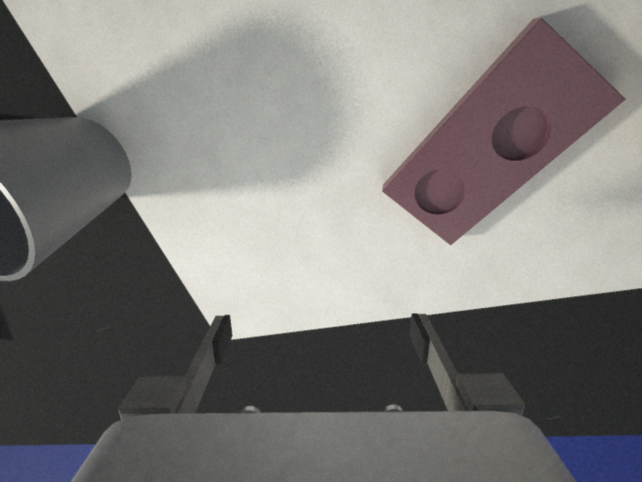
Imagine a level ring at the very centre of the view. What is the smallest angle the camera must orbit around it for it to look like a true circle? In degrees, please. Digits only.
32
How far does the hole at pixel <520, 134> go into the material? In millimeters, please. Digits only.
5
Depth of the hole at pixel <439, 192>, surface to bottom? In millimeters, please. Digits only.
4
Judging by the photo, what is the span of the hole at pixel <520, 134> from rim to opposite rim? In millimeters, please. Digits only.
23
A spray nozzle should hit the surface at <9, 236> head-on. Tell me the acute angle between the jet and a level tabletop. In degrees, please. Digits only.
9
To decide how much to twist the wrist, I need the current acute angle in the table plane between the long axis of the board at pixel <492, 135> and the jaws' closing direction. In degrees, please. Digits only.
54
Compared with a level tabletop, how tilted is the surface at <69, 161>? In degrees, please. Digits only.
82
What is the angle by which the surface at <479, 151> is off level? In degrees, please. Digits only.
0
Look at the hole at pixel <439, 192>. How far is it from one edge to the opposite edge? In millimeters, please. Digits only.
24
